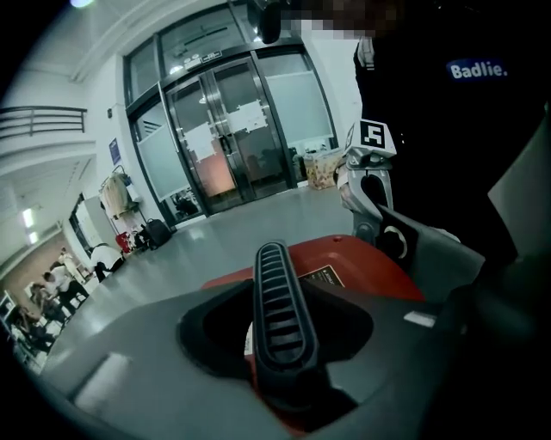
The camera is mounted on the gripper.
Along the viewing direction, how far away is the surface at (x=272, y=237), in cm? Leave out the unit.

106.0

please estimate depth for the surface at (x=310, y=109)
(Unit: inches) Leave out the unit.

68.1

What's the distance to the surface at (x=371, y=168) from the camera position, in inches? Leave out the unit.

8.1

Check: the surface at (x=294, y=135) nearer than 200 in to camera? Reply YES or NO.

YES

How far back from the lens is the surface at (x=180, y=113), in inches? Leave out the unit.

58.6

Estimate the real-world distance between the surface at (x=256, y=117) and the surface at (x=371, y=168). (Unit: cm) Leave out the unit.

216.6

